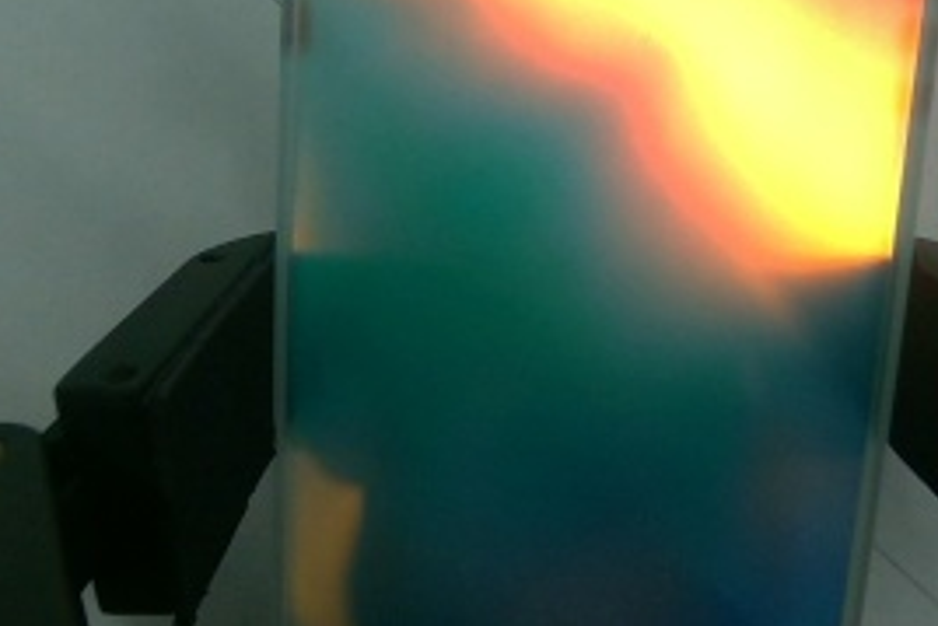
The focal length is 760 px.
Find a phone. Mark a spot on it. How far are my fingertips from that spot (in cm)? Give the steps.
Where the fingertips would meet: pixel (566, 285), depth ≈ 11.2 cm
Phone: pixel (607, 257), depth ≈ 7.4 cm
Forward = object depth − fingertip depth = 7.4 − 11.2 = -3.8 cm
Right of the fingertips ≈ 0.1 cm
Down from the fingertips ≈ -0.5 cm
Distance = √(forward² + right² + down²) = √((-3.8)² + 0.1² + (-0.5)²) = 3.8 cm
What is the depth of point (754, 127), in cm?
7.2
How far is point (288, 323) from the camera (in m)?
0.077
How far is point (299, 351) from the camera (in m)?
0.077
